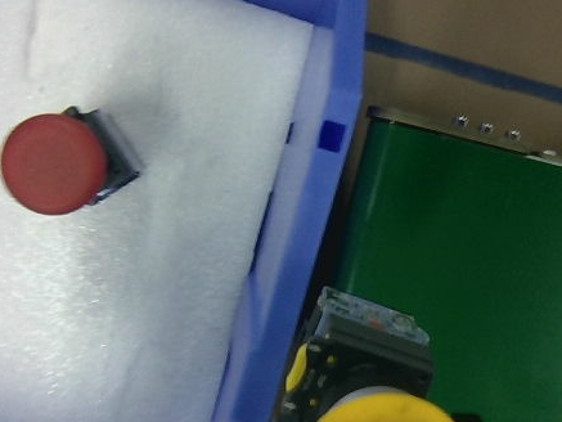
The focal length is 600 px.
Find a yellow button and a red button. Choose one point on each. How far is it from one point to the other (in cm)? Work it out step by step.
Yellow button: pixel (295, 375), depth: about 16.8 cm
Red button: pixel (55, 165), depth: about 22.6 cm
Gap in the image plane: about 11.5 cm
Depth gap = 22.6 - 16.8 = 5.8 cm
Straight-line distance = sqrt(gap in the image plane^2 + depth gap^2) = sqrt(11.5^2 + 5.8^2) = 12.9 cm
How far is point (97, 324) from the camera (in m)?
0.314
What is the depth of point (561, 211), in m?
0.302
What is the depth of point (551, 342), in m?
0.312
